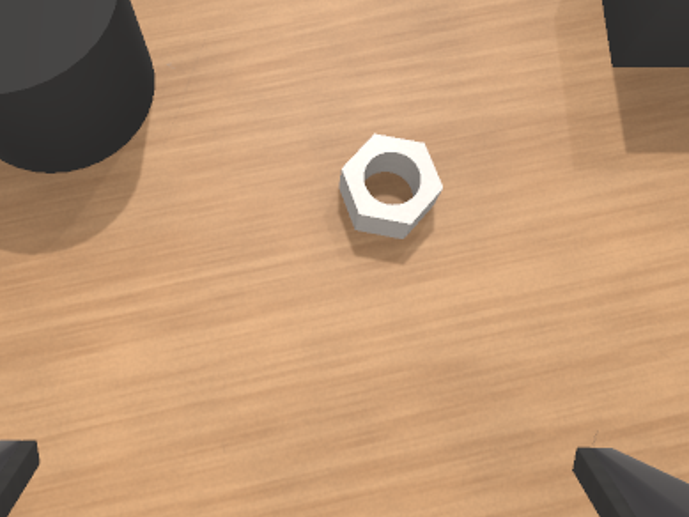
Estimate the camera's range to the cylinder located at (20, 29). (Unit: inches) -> 4.7 in
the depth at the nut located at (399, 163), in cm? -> 14.9 cm
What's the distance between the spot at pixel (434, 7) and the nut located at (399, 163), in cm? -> 4.7 cm
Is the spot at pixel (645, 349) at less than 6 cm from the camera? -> No
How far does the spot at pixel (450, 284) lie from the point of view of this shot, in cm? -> 14.7 cm
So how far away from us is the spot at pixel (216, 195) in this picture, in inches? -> 5.9 in
